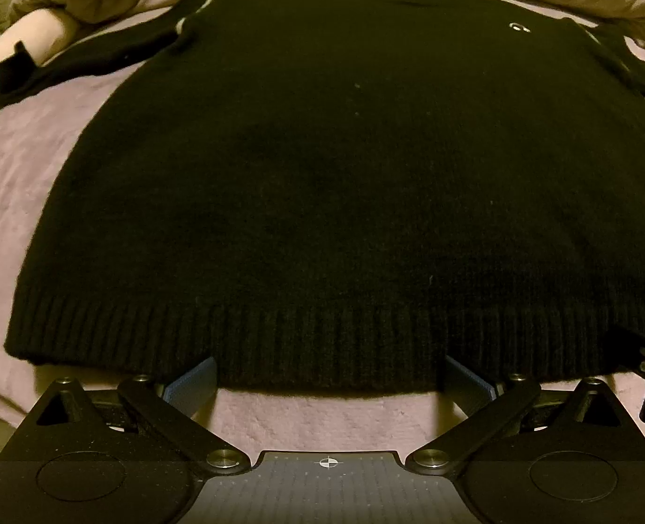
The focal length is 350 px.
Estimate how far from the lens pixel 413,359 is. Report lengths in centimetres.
Pixel 413,359 appears at a camera distance of 13.7 centimetres.
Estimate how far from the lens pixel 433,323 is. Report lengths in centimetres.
Pixel 433,323 appears at a camera distance of 14.2 centimetres.
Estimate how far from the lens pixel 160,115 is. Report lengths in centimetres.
Pixel 160,115 appears at a camera distance of 21.2 centimetres.
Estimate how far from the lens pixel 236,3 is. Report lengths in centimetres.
Pixel 236,3 appears at a camera distance of 36.2 centimetres.
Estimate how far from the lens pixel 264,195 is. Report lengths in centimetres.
Pixel 264,195 appears at a camera distance of 17.5 centimetres.
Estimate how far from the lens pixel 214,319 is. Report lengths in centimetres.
Pixel 214,319 appears at a camera distance of 14.5 centimetres.
